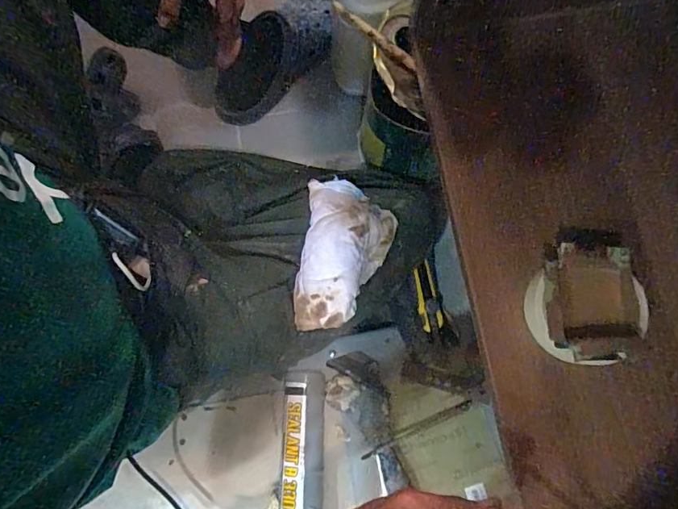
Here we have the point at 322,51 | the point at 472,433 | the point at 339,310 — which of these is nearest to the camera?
the point at 339,310

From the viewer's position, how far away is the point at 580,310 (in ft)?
1.24

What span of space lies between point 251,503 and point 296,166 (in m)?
0.46

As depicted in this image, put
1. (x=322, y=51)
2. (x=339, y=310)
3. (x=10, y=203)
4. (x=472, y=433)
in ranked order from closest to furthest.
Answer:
1. (x=10, y=203)
2. (x=339, y=310)
3. (x=472, y=433)
4. (x=322, y=51)

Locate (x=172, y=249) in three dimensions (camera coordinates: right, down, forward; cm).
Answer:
(-18.0, -0.5, 49.7)

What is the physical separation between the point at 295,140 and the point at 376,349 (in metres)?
0.33

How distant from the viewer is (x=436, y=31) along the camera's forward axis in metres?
0.45

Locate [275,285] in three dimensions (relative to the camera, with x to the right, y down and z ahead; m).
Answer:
(-0.070, 0.034, 0.501)

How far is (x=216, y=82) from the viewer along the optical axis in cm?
66.3

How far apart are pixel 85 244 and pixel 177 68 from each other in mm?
372

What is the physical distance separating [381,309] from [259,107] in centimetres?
34.6

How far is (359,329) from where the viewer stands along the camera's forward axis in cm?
62.5

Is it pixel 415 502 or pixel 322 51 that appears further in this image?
pixel 322 51

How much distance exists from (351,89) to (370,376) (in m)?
0.41

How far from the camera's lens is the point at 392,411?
61.0 centimetres

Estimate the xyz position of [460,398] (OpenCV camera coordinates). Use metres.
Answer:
(0.162, 0.191, 0.612)

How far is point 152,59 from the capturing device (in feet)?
2.13

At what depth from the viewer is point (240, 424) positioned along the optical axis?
612 millimetres

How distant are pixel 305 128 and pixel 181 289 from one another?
328 mm

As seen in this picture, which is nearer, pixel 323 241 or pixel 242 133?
pixel 323 241

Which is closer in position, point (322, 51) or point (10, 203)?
point (10, 203)

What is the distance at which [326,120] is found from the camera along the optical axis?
0.69 meters

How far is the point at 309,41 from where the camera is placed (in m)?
0.65
